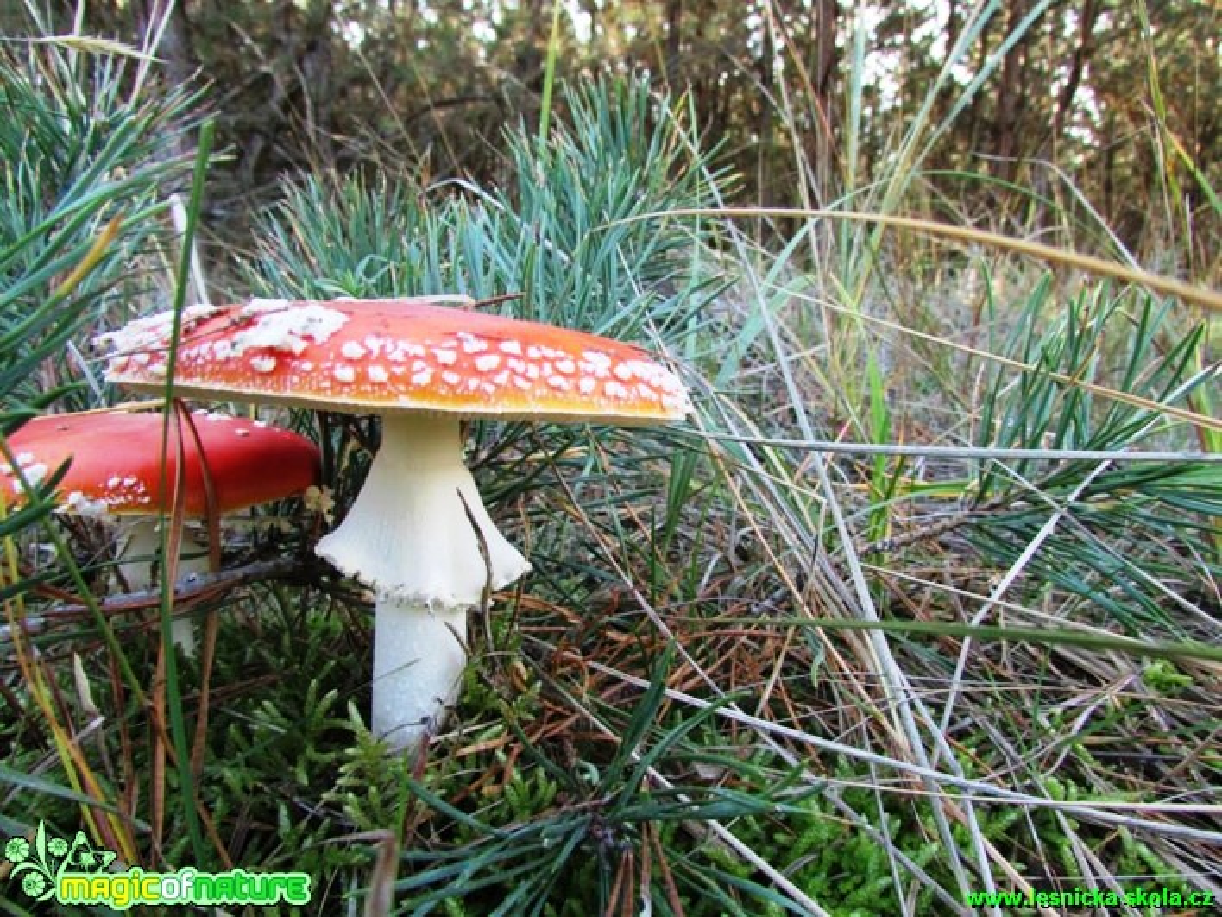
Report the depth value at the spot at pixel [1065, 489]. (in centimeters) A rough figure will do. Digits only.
27
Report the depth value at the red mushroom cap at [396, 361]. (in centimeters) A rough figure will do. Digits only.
20
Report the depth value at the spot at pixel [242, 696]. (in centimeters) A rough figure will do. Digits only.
28
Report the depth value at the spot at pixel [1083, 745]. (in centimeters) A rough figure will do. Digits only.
27
